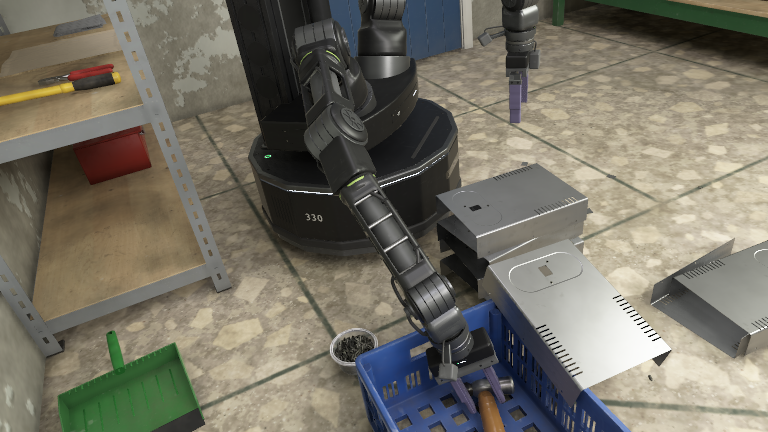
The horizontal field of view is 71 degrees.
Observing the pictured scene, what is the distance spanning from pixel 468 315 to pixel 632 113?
1.340 m

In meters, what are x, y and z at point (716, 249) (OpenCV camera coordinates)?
(0.755, 0.076, 1.228)

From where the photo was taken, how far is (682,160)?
1660 millimetres

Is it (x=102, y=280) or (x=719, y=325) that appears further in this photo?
(x=102, y=280)

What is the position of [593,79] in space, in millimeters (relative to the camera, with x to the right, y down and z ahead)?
(881, -574, 2273)

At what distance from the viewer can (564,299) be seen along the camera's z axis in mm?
953

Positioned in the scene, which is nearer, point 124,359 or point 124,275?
point 124,359

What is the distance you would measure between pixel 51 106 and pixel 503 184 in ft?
3.336

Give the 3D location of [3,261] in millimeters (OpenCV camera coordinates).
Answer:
(-803, 96, 1140)

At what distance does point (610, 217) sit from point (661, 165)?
337 mm

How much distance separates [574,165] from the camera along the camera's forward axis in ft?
5.626

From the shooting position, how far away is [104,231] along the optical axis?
1543mm

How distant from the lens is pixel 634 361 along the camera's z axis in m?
0.869

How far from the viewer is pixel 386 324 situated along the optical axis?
1.237 metres

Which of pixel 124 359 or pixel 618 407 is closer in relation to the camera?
pixel 618 407

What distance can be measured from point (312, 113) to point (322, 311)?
517 millimetres

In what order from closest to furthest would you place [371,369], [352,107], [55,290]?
[371,369], [352,107], [55,290]

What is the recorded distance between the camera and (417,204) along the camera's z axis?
137.1cm

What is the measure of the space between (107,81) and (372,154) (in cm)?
64.4

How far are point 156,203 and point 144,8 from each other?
1.038 meters

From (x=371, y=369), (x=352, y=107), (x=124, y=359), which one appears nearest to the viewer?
(x=371, y=369)

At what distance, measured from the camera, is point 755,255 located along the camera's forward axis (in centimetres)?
119.0

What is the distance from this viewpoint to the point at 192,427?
1067 mm
